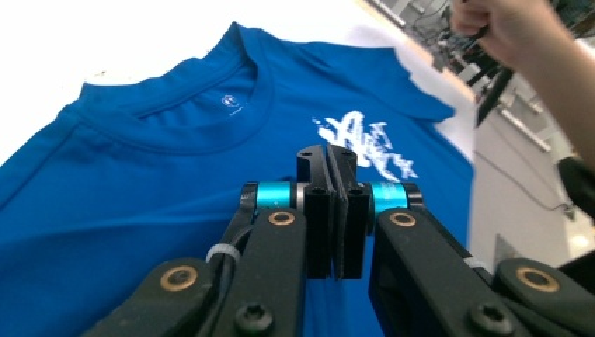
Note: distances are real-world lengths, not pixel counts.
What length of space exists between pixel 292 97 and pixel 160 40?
0.329 ft

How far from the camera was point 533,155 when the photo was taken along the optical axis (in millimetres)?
2300

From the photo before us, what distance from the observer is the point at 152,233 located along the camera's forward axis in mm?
135

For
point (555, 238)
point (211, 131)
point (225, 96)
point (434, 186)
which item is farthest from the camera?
point (555, 238)

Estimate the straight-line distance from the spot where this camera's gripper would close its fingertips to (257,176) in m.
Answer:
0.076

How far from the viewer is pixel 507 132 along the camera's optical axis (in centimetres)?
229.1

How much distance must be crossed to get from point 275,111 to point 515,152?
2.503 meters

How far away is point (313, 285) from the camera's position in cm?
15.8

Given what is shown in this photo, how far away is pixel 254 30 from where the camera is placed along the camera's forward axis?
241 mm

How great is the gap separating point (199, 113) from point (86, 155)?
0.215ft

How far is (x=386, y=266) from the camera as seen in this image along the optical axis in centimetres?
7.3

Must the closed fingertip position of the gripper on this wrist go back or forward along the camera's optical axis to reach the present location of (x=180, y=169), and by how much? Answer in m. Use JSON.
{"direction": "forward", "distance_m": 0.047}

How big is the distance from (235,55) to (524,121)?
114.48 inches

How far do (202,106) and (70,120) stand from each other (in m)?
0.070

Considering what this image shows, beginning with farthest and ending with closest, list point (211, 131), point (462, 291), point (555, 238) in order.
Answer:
1. point (555, 238)
2. point (211, 131)
3. point (462, 291)

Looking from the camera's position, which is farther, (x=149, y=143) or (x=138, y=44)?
(x=138, y=44)

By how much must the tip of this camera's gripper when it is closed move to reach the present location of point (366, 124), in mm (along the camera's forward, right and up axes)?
(151, 50, 40)

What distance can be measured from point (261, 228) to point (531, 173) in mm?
2588

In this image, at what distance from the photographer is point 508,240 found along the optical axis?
1.498 metres

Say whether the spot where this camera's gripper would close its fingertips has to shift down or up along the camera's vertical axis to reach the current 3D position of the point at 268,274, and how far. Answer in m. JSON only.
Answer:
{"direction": "down", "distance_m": 0.018}

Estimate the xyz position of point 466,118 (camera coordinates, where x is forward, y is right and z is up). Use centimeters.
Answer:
(37.5, 20.9, 6.2)

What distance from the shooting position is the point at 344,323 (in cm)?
15.4

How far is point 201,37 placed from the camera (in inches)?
9.09

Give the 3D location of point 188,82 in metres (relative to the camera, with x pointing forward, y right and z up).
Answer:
(0.193, -0.069, 0.055)

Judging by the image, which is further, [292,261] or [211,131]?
[211,131]

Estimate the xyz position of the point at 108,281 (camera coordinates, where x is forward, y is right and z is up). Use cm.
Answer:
(11.7, -7.3, -4.4)

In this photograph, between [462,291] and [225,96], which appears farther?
[225,96]
